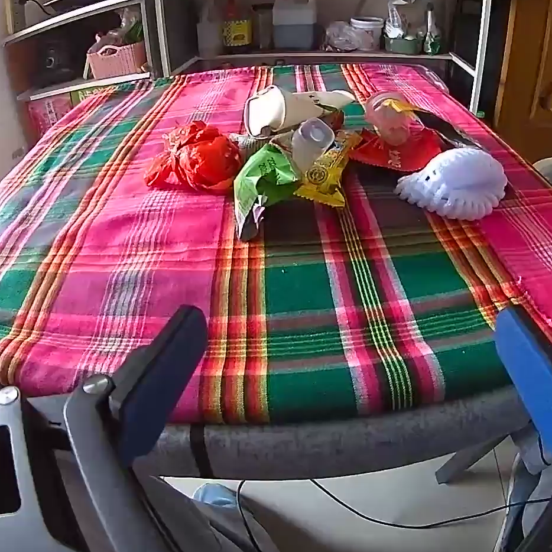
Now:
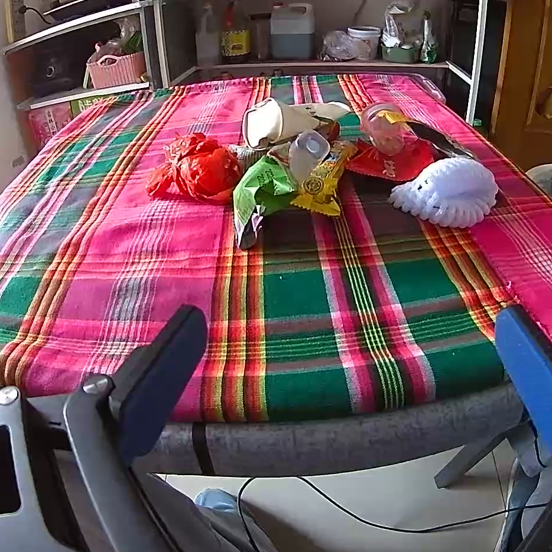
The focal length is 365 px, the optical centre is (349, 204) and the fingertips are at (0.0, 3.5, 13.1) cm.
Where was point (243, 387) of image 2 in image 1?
[243, 387]
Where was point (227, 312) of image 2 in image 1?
[227, 307]
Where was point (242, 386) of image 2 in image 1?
[243, 386]
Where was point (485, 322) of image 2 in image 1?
[494, 319]
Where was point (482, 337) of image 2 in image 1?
[491, 334]
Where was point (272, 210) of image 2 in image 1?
[274, 200]
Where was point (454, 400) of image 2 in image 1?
[464, 400]
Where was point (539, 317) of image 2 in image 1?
[550, 314]
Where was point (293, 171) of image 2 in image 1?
[296, 160]
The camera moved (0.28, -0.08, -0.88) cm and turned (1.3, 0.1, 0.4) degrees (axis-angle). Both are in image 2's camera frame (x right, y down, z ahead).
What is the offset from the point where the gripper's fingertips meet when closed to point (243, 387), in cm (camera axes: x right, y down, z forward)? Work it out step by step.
Match in image 1: (243, 387)
Lens distortion: too large to triangulate
Depth by eye ≈ 14.7 cm
Right of the camera ≈ -4.9 cm
Down from the camera ≈ 8.4 cm
Offset = (right, down, depth) - fingertips = (-4.9, 8.4, 14.7) - (0.0, 3.5, 13.1) = (-4.9, 4.9, 1.6) cm
Would the fingertips close on that exact spot? no
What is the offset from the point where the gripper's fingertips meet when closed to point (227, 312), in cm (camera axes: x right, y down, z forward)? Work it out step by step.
Match in image 1: (227, 307)
Lens distortion: too large to triangulate
Depth by eye ≈ 19.2 cm
Right of the camera ≈ -6.9 cm
Down from the camera ≈ 6.1 cm
Offset = (right, down, depth) - fingertips = (-6.9, 6.1, 19.2) - (0.0, 3.5, 13.1) = (-6.9, 2.6, 6.1) cm
Would the fingertips close on that exact spot? no
